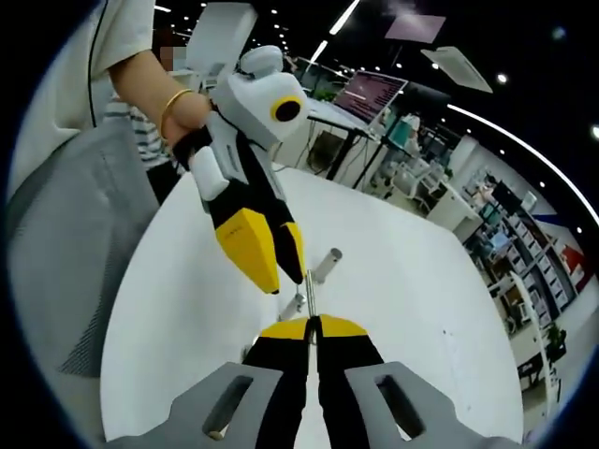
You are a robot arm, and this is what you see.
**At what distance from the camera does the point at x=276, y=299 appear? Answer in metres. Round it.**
Its depth is about 0.26 m.

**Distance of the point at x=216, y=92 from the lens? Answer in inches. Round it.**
I'd say 5 in.

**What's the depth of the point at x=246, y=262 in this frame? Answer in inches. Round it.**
Looks like 4 in.

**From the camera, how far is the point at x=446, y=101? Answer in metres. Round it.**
Roughly 1.16 m from the viewpoint.

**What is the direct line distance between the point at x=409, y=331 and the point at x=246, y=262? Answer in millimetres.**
My estimate is 340 mm.

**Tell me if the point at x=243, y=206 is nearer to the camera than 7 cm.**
no

